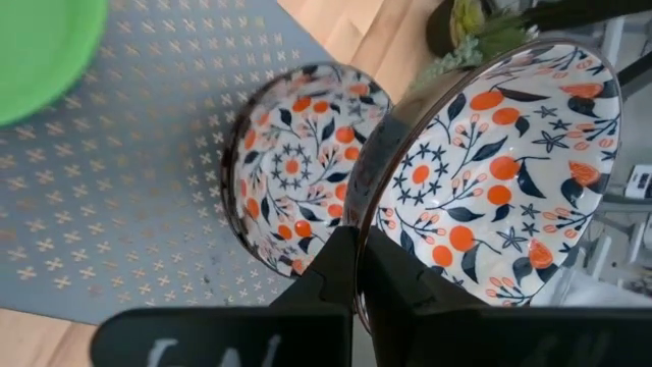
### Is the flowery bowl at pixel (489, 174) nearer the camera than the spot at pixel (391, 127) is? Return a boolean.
false

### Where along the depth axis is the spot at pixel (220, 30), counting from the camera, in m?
That's 0.196 meters.

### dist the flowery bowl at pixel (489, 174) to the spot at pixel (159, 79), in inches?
They're about 7.2 inches apart.

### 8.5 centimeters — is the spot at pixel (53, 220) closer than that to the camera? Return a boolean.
false

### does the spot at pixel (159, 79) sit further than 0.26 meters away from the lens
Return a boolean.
false

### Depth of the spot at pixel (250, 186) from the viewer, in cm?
The spot at pixel (250, 186) sits about 16.6 centimeters away.

